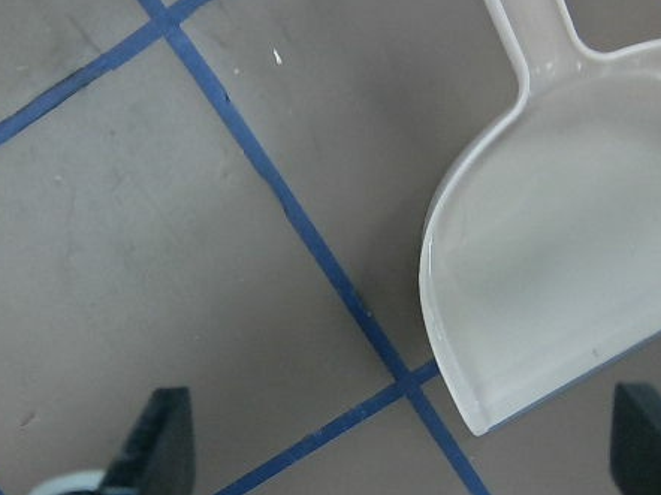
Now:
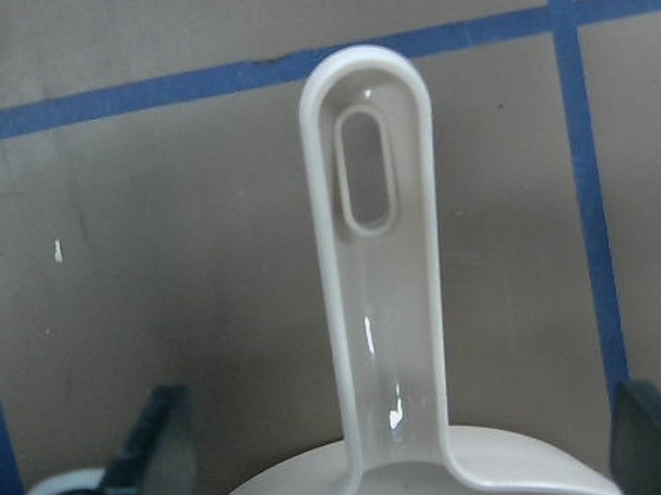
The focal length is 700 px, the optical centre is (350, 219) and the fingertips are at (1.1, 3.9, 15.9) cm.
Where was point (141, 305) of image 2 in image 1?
[341, 73]
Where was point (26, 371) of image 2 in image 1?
[286, 143]
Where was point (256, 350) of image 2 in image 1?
[426, 76]
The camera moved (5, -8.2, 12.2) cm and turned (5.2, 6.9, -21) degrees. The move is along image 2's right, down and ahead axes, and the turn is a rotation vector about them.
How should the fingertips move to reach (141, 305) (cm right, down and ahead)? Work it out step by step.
Same point in image 1: (341, 73)
Lens distortion: small
With the camera's turn undone = (341, 73) rotated by (-5.2, -6.9, 21) degrees = (300, 128)
Parallax in y = 128 - 305 = -177 px
Pixels from centre = 128 - 219 = -91 px
Depth = (focal length * move down - pixels from centre * move ahead) / parallax = (700 * (-8.2) - (-91) * 12.2) / (-177) = (-5740 - (-1110.2)) / (-177) = -4629.8 / (-177) = 26.2 cm
Right of the camera = (x - centre x) * depth / focal length = (141 - 350) * 26.2 / 700 = -7.8 cm
Down from the camera = (y - centre y) * depth / focal length = (305 - 219) * 26.2 / 700 = 3.2 cm
Offset = (right, down, depth) - fingertips = (-7.8, 3.2, 26.2) - (1.1, 3.9, 15.9) = (-8.9, -0.7, 10.3) cm
Between the fingers? no
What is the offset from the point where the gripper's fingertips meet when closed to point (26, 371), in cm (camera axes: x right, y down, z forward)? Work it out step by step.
Same point in image 1: (286, 143)
Lens distortion: small
With the camera's turn undone = (286, 143) rotated by (-5.2, -6.9, 21) degrees = (223, 171)
Parallax in y = 171 - 371 = -200 px
Pixels from centre = 171 - 219 = -48 px
Depth = (focal length * move down - pixels from centre * move ahead) / parallax = (700 * (-8.2) - (-48) * 12.2) / (-200) = (-5740 - (-585.6)) / (-200) = -5154.4 / (-200) = 25.8 cm
Right of the camera = (x - centre x) * depth / focal length = (26 - 350) * 25.8 / 700 = -11.9 cm
Down from the camera = (y - centre y) * depth / focal length = (371 - 219) * 25.8 / 700 = 5.6 cm
Offset = (right, down, depth) - fingertips = (-11.9, 5.6, 25.8) - (1.1, 3.9, 15.9) = (-13.0, 1.7, 9.9) cm
Between the fingers? no
